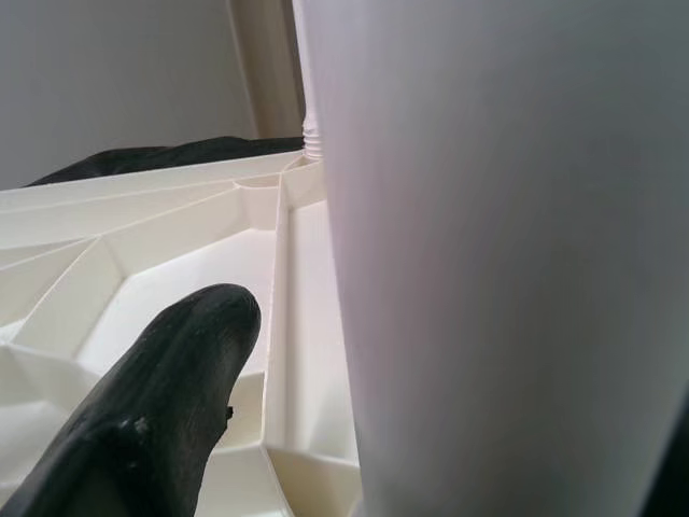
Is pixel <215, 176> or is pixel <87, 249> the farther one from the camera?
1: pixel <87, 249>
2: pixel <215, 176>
2
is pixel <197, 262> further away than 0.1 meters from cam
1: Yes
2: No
1
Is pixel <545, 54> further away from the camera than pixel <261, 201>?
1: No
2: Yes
1
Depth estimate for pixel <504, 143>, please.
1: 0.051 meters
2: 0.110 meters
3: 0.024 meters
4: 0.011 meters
1
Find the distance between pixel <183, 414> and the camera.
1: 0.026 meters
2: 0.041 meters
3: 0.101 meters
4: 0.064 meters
4
